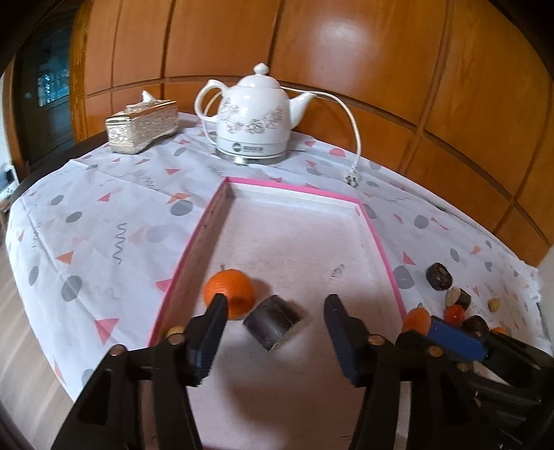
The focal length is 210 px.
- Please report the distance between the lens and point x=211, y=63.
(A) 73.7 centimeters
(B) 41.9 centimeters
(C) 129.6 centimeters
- (B) 41.9 centimeters
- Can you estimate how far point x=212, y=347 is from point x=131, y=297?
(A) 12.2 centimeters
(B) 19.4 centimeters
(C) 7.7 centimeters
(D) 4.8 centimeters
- (A) 12.2 centimeters
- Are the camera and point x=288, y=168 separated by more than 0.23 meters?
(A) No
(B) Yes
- (B) Yes
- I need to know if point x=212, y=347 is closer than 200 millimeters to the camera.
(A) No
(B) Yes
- (B) Yes
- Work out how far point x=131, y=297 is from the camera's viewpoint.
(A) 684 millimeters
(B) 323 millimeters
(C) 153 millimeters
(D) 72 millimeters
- (C) 153 millimeters
